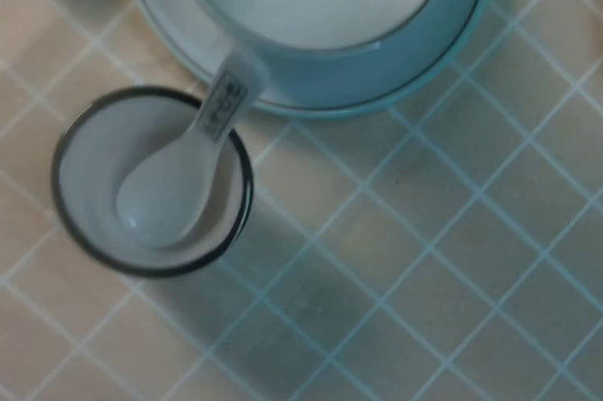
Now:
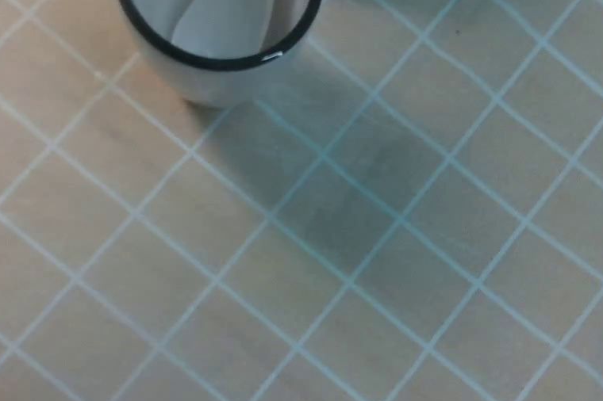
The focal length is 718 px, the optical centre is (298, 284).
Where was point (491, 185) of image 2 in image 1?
[417, 328]
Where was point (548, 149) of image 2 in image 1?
[475, 295]
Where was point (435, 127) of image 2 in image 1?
[370, 271]
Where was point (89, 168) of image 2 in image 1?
[37, 302]
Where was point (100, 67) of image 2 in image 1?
[51, 204]
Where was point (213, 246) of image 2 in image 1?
[152, 379]
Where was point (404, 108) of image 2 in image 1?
[341, 251]
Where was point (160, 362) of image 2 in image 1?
out of view
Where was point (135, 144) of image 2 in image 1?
[82, 280]
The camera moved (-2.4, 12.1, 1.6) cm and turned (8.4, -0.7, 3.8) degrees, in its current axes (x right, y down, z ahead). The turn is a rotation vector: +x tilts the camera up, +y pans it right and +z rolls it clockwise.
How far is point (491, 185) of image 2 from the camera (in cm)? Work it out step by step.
In image 1: (417, 328)
Lens distortion: small
Corrected for the turn = (417, 328) rotated by (-8.4, 0.7, -3.8) degrees = (435, 427)
Parallax in y = 427 - 185 = 242 px
Pixels from centre = 427 - 284 = 143 px
Depth = (focal length * move down - pixels from centre * move ahead) / parallax = (718 * 12.1 - 143 * 1.6) / 242 = (8687.8 - 228.8) / 242 = 8459 / 242 = 35.0 cm
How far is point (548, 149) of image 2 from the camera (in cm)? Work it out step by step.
In image 1: (475, 295)
Lens distortion: small
Corrected for the turn = (475, 295) rotated by (-8.4, 0.7, -3.8) degrees = (490, 389)
Parallax in y = 389 - 149 = 240 px
Pixels from centre = 389 - 284 = 105 px
Depth = (focal length * move down - pixels from centre * move ahead) / parallax = (718 * 12.1 - 105 * 1.6) / 240 = (8687.8 - 168) / 240 = 8519.8 / 240 = 35.5 cm
